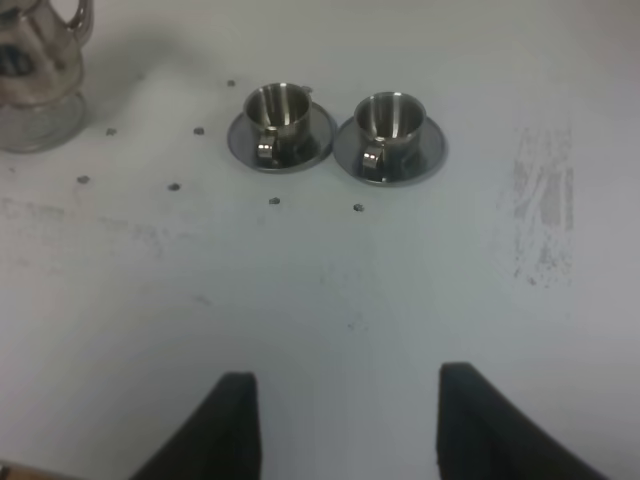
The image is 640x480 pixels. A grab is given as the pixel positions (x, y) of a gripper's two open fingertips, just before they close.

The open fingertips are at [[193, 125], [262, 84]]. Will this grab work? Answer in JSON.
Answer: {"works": false, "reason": "misses"}

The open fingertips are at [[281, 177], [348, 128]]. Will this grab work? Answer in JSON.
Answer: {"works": false, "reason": "slips"}

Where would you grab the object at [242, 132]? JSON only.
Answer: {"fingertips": [[229, 142], [327, 128]]}

